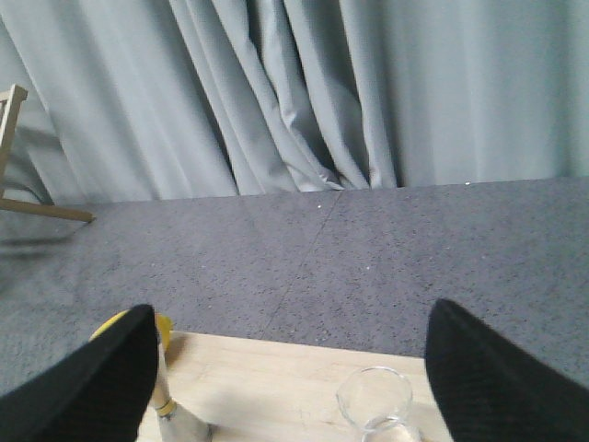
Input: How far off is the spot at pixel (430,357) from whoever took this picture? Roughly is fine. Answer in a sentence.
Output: The range from the camera to the spot at pixel (430,357) is 11 cm.
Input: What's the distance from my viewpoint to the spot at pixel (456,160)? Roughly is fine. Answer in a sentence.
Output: From where the picture was taken, the spot at pixel (456,160) is about 64 cm away.
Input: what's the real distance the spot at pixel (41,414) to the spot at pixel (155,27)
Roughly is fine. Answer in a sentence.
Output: The straight-line distance between the spot at pixel (41,414) and the spot at pixel (155,27) is 71 cm.
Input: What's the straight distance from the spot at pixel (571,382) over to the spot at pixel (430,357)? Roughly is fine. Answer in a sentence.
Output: Going straight from the spot at pixel (571,382) to the spot at pixel (430,357) covers 4 cm.
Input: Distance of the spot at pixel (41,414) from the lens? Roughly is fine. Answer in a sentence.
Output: The spot at pixel (41,414) is at a depth of 7 cm.
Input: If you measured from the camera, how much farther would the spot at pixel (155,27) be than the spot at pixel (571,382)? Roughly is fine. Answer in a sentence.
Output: The depth offset of the spot at pixel (155,27) relative to the spot at pixel (571,382) is 61 cm.
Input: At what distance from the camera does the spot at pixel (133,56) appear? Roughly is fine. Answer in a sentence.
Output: In this image, the depth of the spot at pixel (133,56) is roughly 72 cm.
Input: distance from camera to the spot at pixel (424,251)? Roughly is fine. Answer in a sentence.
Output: Seen from the camera, the spot at pixel (424,251) lies at a depth of 53 cm.
